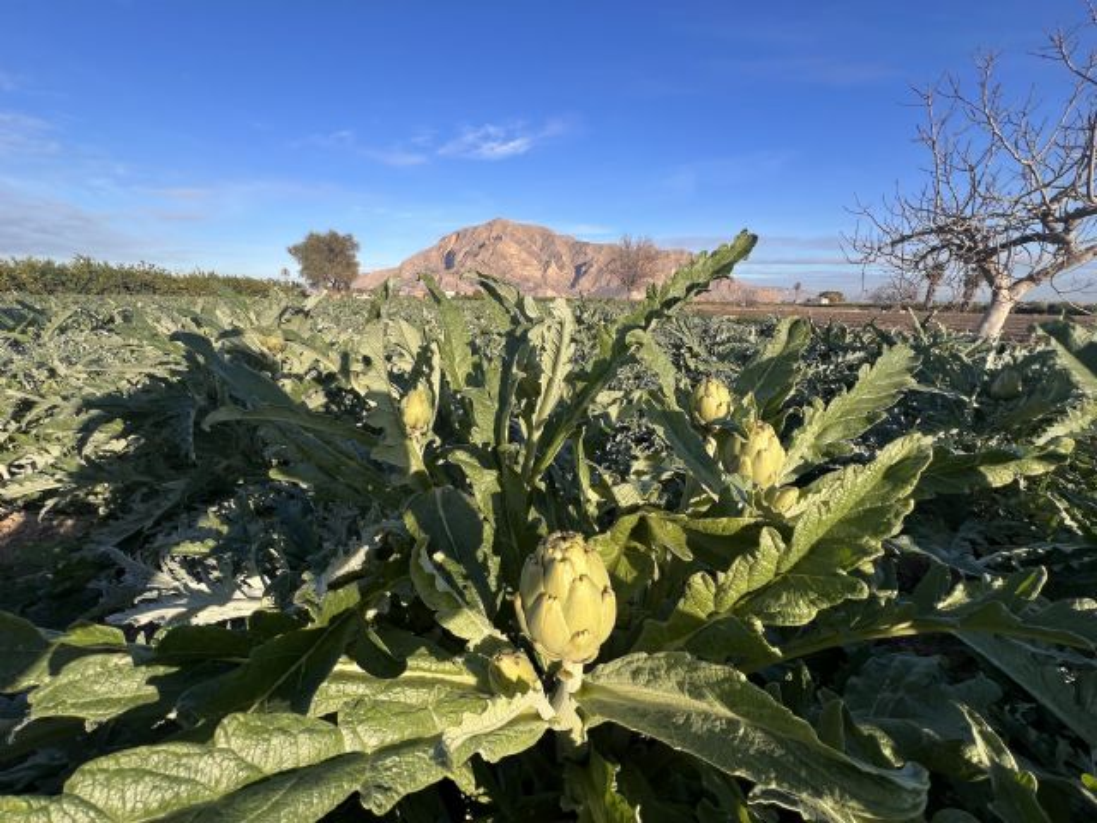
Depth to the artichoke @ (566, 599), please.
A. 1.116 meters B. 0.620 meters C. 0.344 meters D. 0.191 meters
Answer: B. 0.620 meters
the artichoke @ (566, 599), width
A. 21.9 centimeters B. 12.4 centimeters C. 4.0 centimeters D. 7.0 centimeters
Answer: D. 7.0 centimeters
